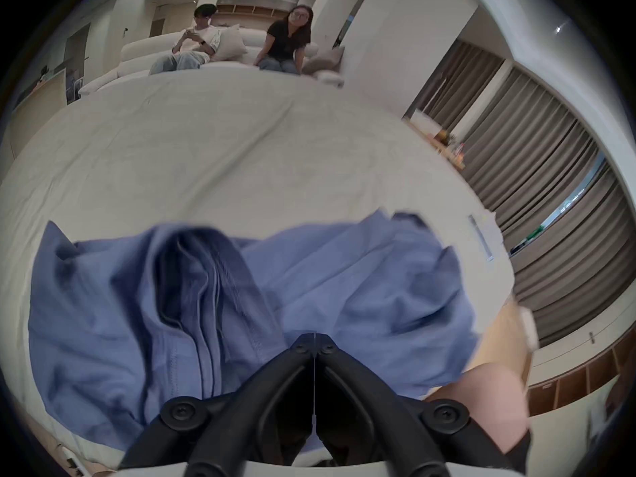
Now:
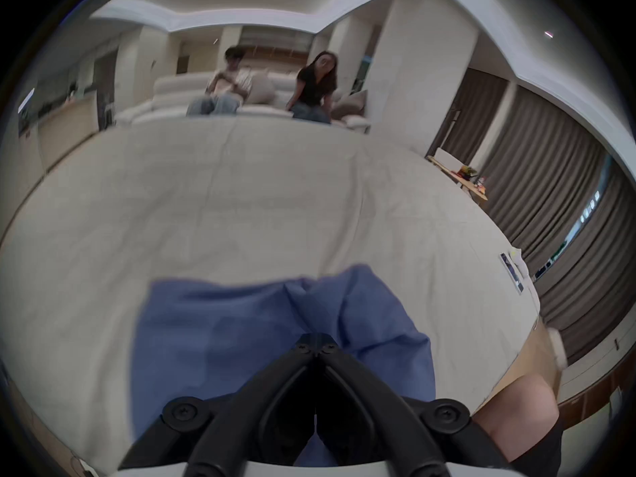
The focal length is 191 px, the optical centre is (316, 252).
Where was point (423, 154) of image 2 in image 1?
[399, 115]
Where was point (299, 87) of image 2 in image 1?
[269, 42]
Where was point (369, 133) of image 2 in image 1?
[342, 88]
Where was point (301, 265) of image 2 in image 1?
[154, 195]
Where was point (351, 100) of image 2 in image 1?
[326, 55]
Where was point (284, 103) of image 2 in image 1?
[252, 58]
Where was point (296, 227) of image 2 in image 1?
[171, 158]
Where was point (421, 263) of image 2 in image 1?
[333, 197]
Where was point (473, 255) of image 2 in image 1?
[428, 205]
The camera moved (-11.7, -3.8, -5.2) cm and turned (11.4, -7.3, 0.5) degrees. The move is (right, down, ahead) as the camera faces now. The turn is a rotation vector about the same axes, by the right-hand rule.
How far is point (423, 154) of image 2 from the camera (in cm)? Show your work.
In image 1: (399, 115)
Lens distortion: too large to triangulate
Depth by eye ≈ 187.1 cm
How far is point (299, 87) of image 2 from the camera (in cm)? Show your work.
In image 1: (269, 42)
Lens distortion: too large to triangulate
Depth by eye ≈ 133.2 cm
